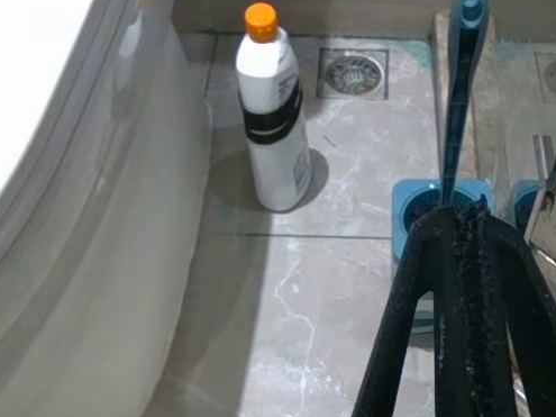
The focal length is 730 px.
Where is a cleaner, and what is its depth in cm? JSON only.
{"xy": [270, 109], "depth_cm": 70.1}
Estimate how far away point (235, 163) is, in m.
0.852
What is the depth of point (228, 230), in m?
0.802
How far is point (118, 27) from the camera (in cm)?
44.8
